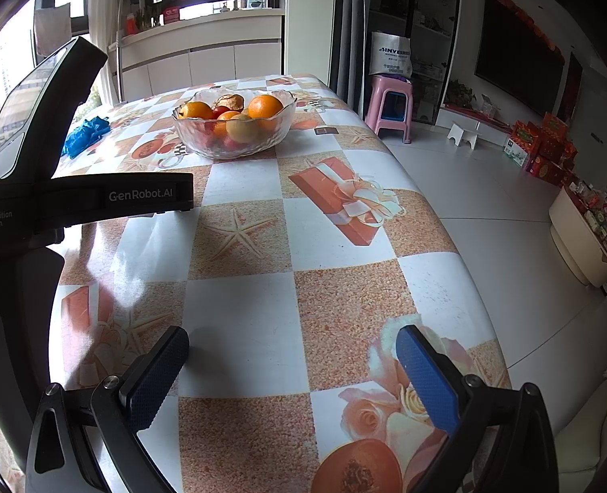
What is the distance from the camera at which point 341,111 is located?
31.4 centimetres

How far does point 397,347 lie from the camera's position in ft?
0.354

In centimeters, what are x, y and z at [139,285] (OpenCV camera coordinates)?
(-10.0, 2.3, 12.6)

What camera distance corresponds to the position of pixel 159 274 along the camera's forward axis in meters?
0.133

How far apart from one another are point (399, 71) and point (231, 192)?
1669 mm

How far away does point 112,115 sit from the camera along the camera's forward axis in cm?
40.2

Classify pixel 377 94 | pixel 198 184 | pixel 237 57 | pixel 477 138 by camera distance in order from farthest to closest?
pixel 477 138 → pixel 377 94 → pixel 237 57 → pixel 198 184

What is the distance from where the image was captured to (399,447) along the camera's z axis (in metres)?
0.077

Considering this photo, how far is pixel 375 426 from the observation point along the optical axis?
85mm

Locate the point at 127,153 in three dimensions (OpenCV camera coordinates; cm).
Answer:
(-22.4, -12.5, 24.4)

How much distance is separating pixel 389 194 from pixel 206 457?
20.6 cm

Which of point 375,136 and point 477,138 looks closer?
point 375,136

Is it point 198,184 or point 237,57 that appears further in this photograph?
point 237,57

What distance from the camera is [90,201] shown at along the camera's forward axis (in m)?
0.068

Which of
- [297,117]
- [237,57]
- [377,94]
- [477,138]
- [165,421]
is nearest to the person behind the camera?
[165,421]

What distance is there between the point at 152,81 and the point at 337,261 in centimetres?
175.5

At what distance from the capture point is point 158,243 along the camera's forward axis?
0.149 metres

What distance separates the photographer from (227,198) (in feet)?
0.592

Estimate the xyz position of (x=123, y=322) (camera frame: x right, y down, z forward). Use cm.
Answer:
(-10.3, 4.3, 10.9)

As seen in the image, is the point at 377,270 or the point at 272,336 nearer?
the point at 272,336

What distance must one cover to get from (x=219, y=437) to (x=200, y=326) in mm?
58

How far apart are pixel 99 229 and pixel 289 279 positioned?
0.165 m
